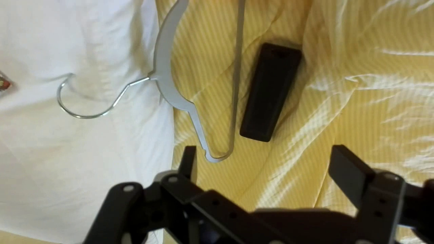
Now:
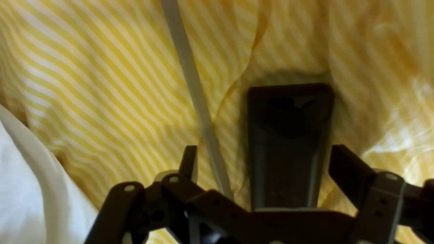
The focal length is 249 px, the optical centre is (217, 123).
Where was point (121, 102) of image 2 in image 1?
[202, 31]
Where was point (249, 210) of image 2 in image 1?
[243, 112]
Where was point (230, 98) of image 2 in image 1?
[254, 44]
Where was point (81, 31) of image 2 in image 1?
out of view
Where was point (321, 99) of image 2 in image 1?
[295, 56]
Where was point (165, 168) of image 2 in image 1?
[209, 73]
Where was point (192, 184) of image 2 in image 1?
on the gripper
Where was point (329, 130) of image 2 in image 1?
[295, 74]
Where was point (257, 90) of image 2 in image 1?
[268, 44]
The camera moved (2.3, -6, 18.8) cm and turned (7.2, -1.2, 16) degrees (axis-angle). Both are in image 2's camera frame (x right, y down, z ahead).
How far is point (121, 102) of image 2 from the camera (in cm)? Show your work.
Same point in image 1: (202, 31)
Lens distortion: small
Corrected for the turn = (202, 31) rotated by (-7.2, 1.2, -16) degrees = (188, 72)
Parallax in x = 188 - 121 = 67 px
Pixels from centre = 188 - 217 = -29 px
Depth = (focal length × move right - pixels from centre × move ahead) / parallax = (249 × 2.3 - (-29) × 18.8) / 67 = (572.7 - (-545.2)) / 67 = 1117.9 / 67 = 16.7 cm
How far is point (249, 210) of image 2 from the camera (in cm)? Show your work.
Same point in image 1: (243, 112)
Lens distortion: small
Corrected for the turn = (243, 112) rotated by (-7.2, 1.2, -16) degrees = (249, 135)
Parallax in y = 135 - 210 = -75 px
Pixels from centre = 135 - 123 = 12 px
Depth = (focal length × move down - pixels from centre × move ahead) / parallax = (249 × (-6) - 12 × 18.8) / (-75) = (-1494 - 225.6) / (-75) = -1719.6 / (-75) = 22.9 cm
